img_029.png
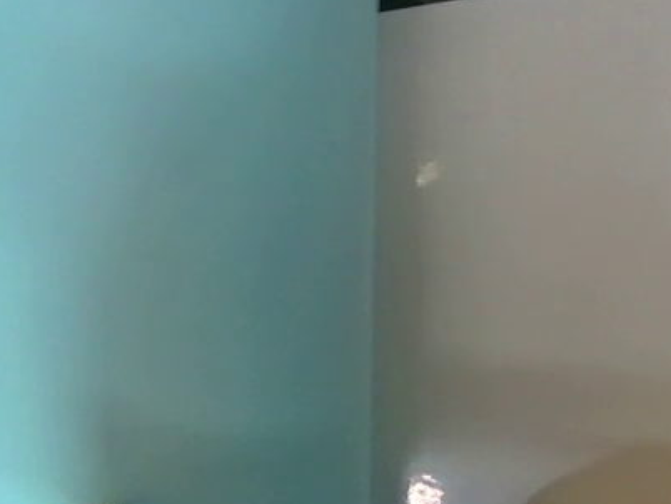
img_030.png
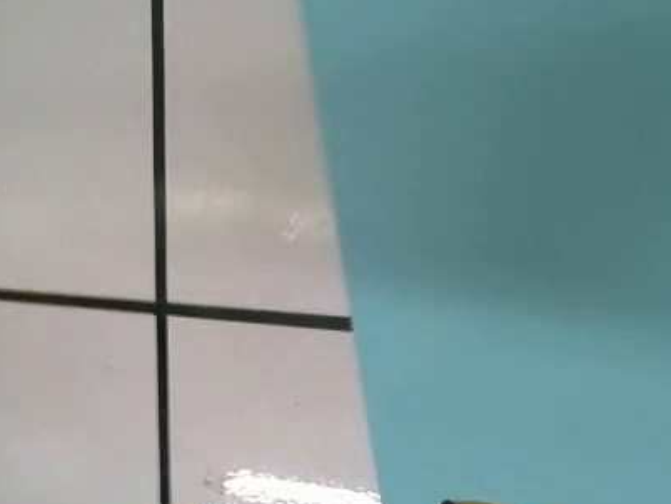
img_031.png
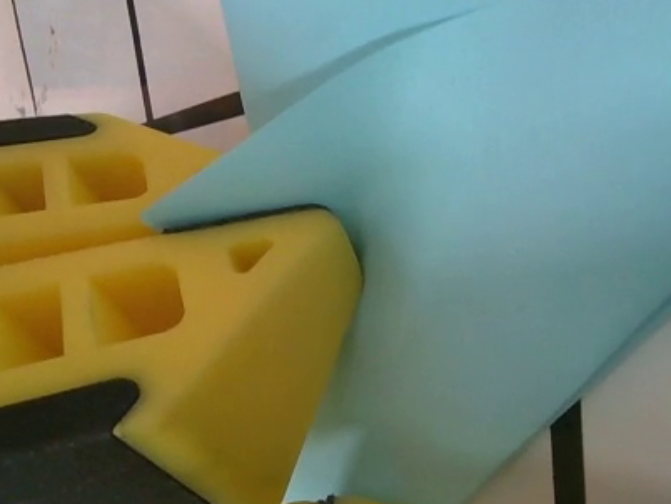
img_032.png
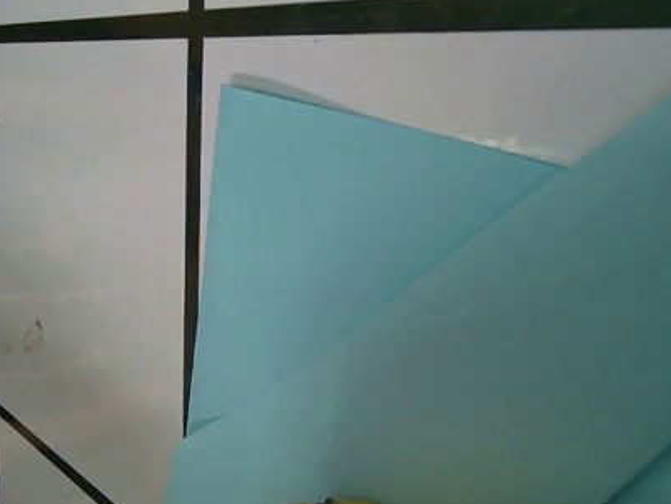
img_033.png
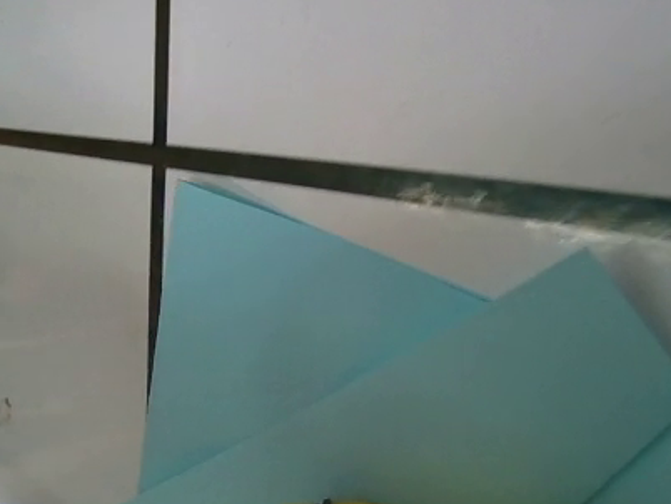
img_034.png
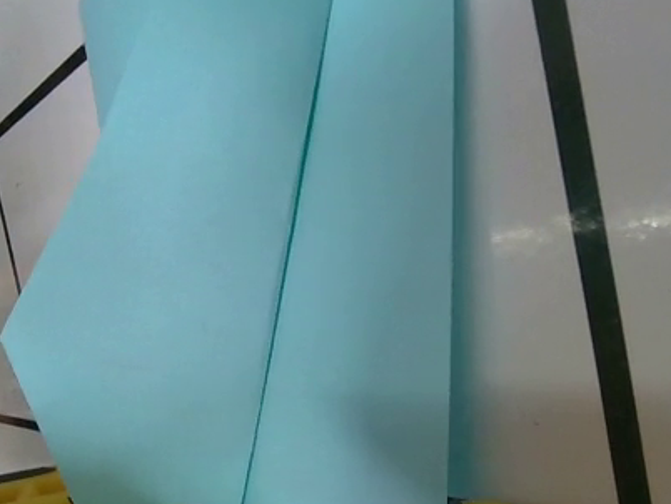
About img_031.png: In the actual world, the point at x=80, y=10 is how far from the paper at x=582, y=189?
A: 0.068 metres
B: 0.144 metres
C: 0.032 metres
B
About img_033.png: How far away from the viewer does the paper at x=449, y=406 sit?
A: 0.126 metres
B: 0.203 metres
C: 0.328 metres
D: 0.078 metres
D
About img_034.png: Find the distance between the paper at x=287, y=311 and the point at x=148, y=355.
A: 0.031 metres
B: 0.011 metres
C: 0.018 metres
A
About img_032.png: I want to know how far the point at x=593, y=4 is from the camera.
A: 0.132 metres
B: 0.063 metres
B
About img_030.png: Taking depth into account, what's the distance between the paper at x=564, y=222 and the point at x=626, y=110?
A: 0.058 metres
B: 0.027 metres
B
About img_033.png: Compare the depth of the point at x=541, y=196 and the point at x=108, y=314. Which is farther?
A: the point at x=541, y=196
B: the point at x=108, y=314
B
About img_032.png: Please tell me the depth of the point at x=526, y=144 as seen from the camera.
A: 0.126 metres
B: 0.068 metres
B
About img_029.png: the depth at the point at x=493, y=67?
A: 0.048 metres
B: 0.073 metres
B
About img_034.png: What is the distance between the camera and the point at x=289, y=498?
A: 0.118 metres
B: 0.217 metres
A
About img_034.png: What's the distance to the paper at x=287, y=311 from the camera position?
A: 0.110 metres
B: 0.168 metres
A
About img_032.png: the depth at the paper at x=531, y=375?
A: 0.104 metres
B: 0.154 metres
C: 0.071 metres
C
